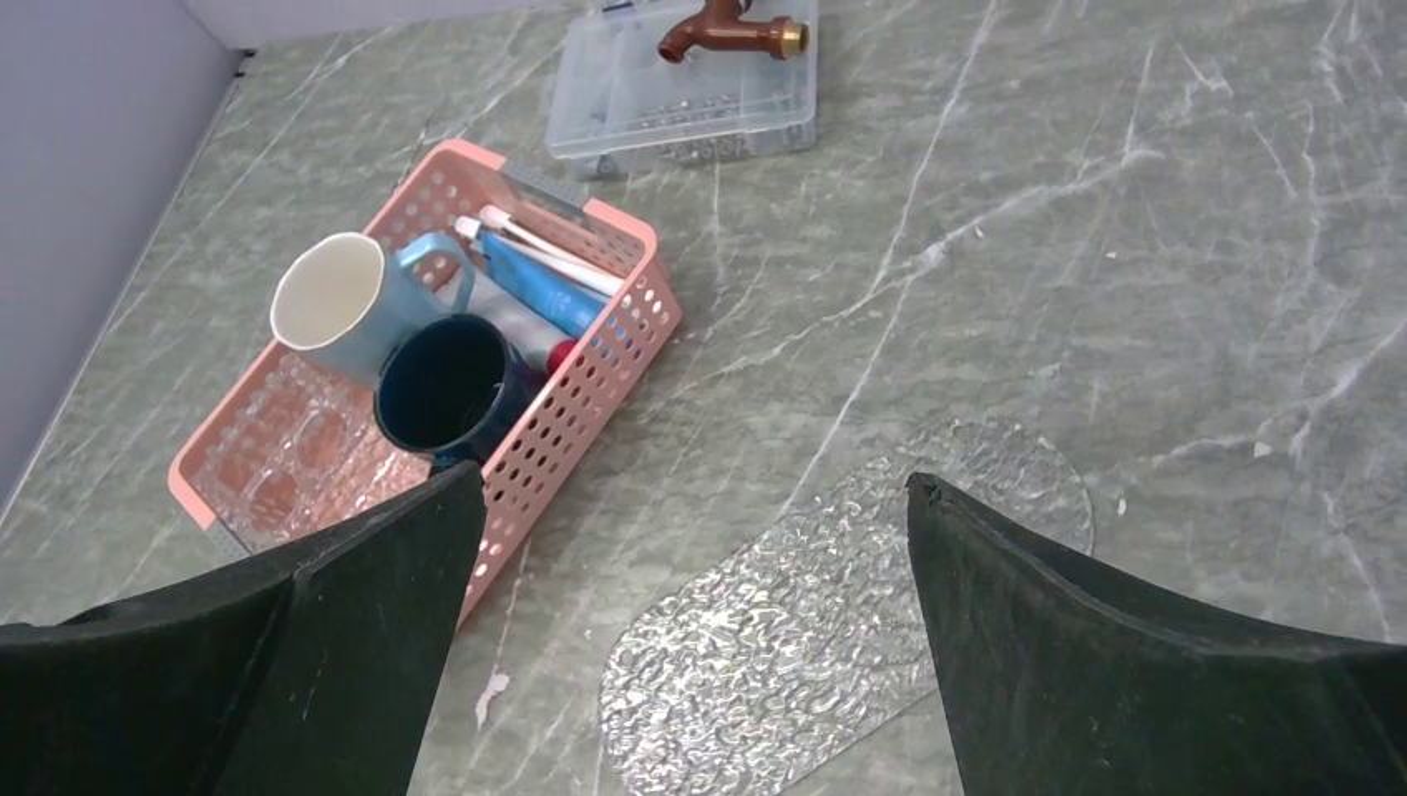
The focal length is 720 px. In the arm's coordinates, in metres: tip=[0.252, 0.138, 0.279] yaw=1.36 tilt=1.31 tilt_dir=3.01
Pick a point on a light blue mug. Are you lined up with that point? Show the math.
Light blue mug: pixel (354, 302)
Spot straight below the gripper: (858, 631)
Offset right in the image: about -0.291 m
Offset up in the image: about 0.199 m
Image right, in the arm's axes = (cos(yaw), sin(yaw)) = (cos(1.36), sin(1.36)) = (0.209, 0.978)
Image up, in the arm's axes = (-sin(yaw), cos(yaw)) = (-0.978, 0.209)
Move = offset right * image right + offset up * image up = -0.291 * (0.209, 0.978) + 0.199 * (-0.978, 0.209) = (-0.255, -0.243) m
Goal = tip + move = (0.252, 0.138) + (-0.255, -0.243) = (-0.003, -0.105) m
Length of the move = sqrt((-0.255)^2 + (-0.243)^2) = 0.352 m
Lined up (within 0.02 m)? 0.352 >= 0.02, so no
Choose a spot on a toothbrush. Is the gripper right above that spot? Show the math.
Toothbrush: pixel (569, 266)
Spot straight below the gripper: (858, 631)
Offset right in the image: about -0.177 m
Offset up in the image: about 0.248 m
Image right, in the arm's axes = (cos(yaw), sin(yaw)) = (cos(1.36), sin(1.36)) = (0.209, 0.978)
Image up, in the arm's axes = (-sin(yaw), cos(yaw)) = (-0.978, 0.209)
Move = offset right * image right + offset up * image up = -0.177 * (0.209, 0.978) + 0.248 * (-0.978, 0.209) = (-0.280, -0.121) m
Goal = tip + move = (0.252, 0.138) + (-0.280, -0.121) = (-0.028, 0.017) m
Length of the move = sqrt((-0.280)^2 + (-0.121)^2) = 0.305 m
Lined up (within 0.02 m)? 0.305 >= 0.02, so no
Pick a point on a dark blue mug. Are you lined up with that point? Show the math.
Dark blue mug: pixel (462, 385)
Spot straight below the gripper: (858, 631)
Offset right in the image: about -0.240 m
Offset up in the image: about 0.158 m
Image right, in the arm's axes = (cos(yaw), sin(yaw)) = (cos(1.36), sin(1.36)) = (0.209, 0.978)
Image up, in the arm's axes = (-sin(yaw), cos(yaw)) = (-0.978, 0.209)
Move = offset right * image right + offset up * image up = -0.240 * (0.209, 0.978) + 0.158 * (-0.978, 0.209) = (-0.205, -0.202) m
Goal = tip + move = (0.252, 0.138) + (-0.205, -0.202) = (0.047, -0.064) m
Length of the move = sqrt((-0.205)^2 + (-0.202)^2) = 0.288 m
Lined up (within 0.02 m)? 0.288 >= 0.02, so no
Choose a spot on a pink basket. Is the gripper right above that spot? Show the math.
Pink basket: pixel (286, 465)
Spot straight below the gripper: (858, 631)
Offset right in the image: about -0.366 m
Offset up in the image: about 0.113 m
Image right, in the arm's axes = (cos(yaw), sin(yaw)) = (cos(1.36), sin(1.36)) = (0.209, 0.978)
Image up, in the arm's axes = (-sin(yaw), cos(yaw)) = (-0.978, 0.209)
Move = offset right * image right + offset up * image up = -0.366 * (0.209, 0.978) + 0.113 * (-0.978, 0.209) = (-0.187, -0.334) m
Goal = tip + move = (0.252, 0.138) + (-0.187, -0.334) = (0.065, -0.196) m
Length of the move = sqrt((-0.187)^2 + (-0.334)^2) = 0.383 m
Lined up (within 0.02 m)? 0.383 >= 0.02, so no
